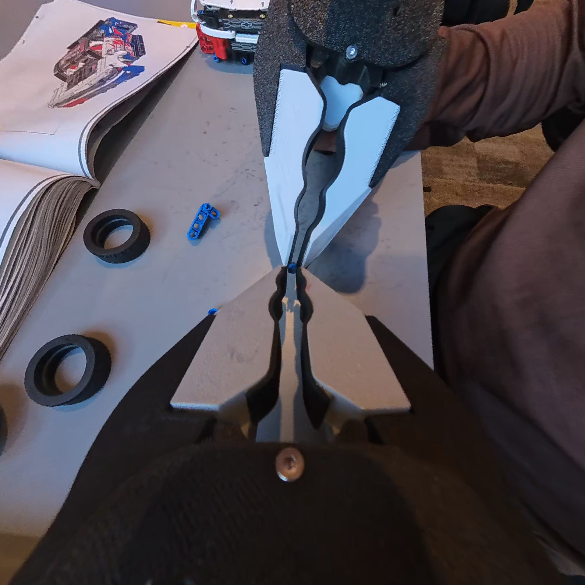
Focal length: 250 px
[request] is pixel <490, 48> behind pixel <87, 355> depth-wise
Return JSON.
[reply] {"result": true}
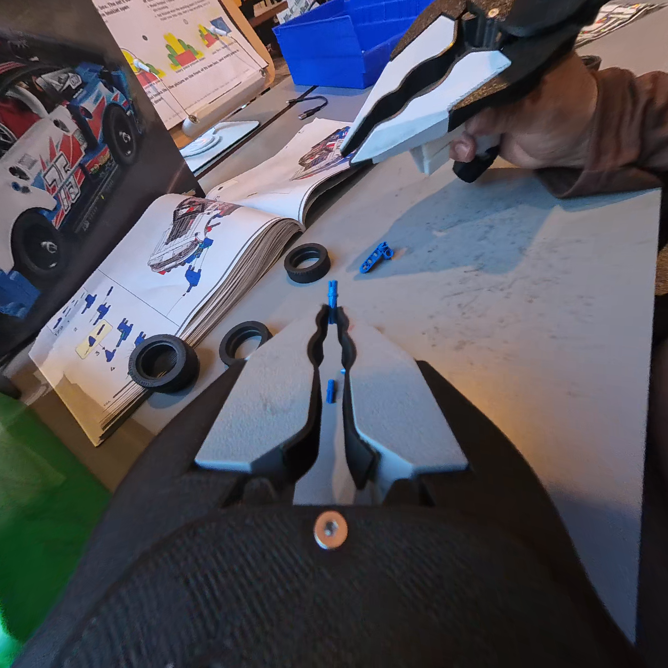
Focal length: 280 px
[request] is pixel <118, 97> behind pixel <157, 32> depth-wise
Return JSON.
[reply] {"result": false}
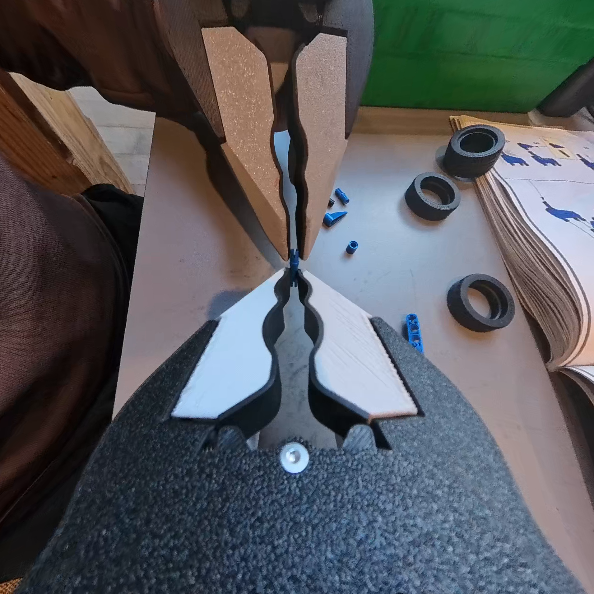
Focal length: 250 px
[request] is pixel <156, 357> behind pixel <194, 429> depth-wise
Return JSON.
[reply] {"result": true}
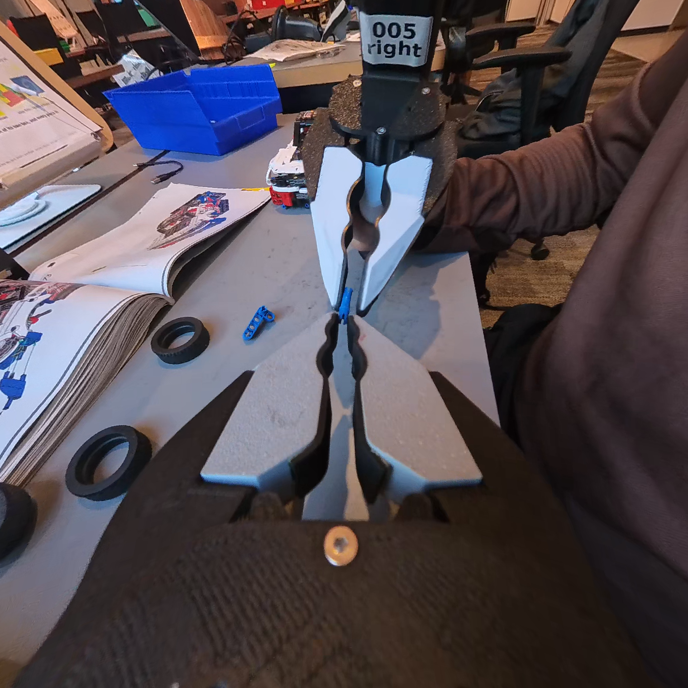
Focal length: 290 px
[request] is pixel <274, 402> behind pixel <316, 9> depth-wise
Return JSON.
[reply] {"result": false}
